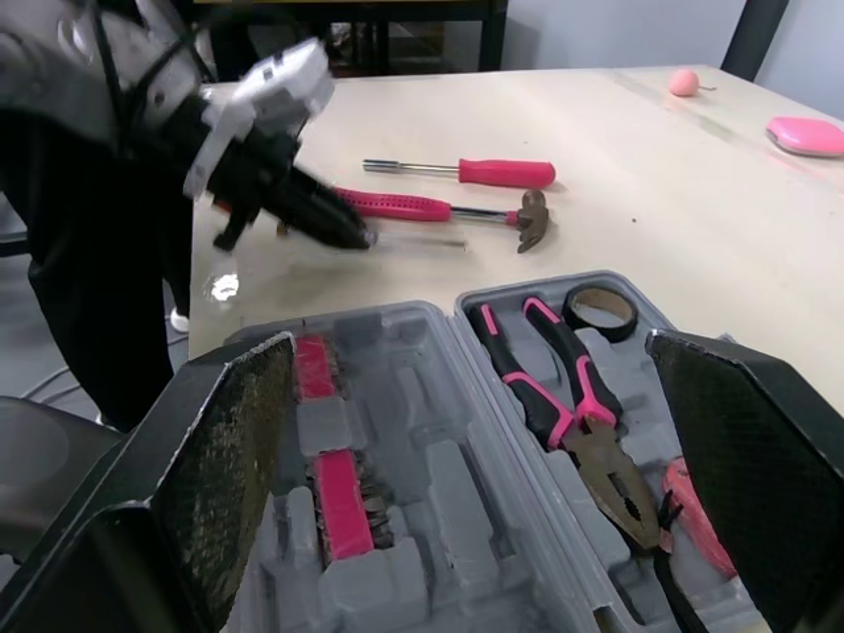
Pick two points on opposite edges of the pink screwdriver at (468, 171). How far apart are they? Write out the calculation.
Physical size ≈ 17.2 cm
Edges: (363, 166), (555, 176)
Size in the image = √((555 − 363)² + (176 − 166)²) = 192 px
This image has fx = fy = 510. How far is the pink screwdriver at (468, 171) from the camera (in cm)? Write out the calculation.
Distance = focal length × physical size / size in the image = 510 × 17.2 / 192 = 45.7 cm
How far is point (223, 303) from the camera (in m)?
0.322
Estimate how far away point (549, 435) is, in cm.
23.8
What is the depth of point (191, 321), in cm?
31.0
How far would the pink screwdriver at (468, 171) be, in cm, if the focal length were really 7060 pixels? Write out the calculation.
Distance = focal length × physical size / size in the image = 7060 × 17.2 / 192 = 632.5 cm
